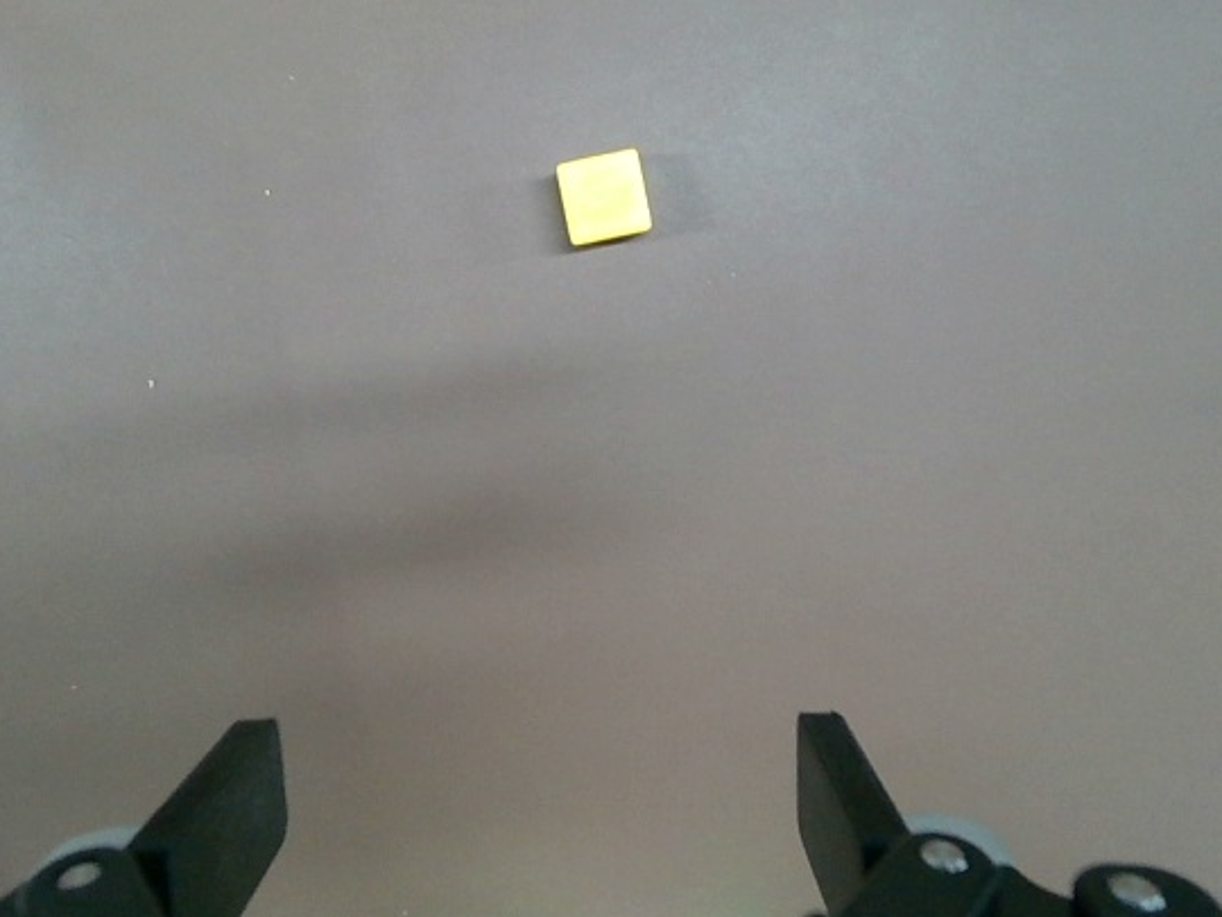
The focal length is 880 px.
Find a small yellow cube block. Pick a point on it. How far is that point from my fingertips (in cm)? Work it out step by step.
Where the fingertips would meet: at (540, 730), depth ~ 16.4 cm
Small yellow cube block: at (605, 198), depth ~ 52.9 cm
Ahead = object depth - fingertip depth = 52.9 - 16.4 = 36.5 cm
Right of the fingertips ~ 1.5 cm
Down from the fingertips ~ -18.8 cm
Straight-line distance = sqrt(ahead**2 + right**2 + down**2) = sqrt(36.5**2 + 1.5**2 + (-18.8)**2) = 41.1 cm
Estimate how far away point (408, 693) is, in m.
0.634
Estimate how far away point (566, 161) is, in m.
0.566
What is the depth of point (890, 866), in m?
0.106
